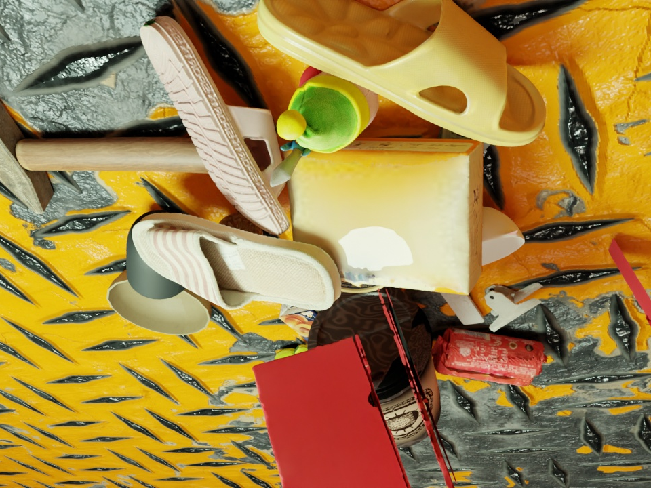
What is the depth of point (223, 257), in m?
0.651
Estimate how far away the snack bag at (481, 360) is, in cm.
94.3
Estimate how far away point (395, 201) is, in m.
0.597
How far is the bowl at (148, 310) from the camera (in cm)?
93.2
